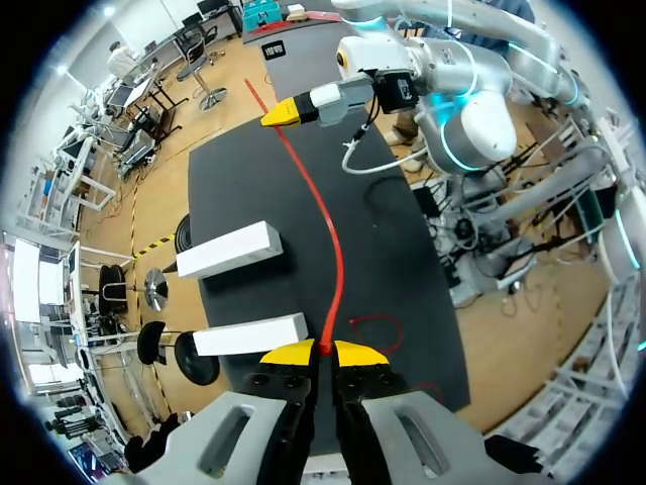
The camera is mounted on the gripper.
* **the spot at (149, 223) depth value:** 1519 millimeters
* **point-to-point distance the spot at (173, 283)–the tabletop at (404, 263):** 1739 millimeters
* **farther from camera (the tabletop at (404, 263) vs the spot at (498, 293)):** The spot at (498, 293)
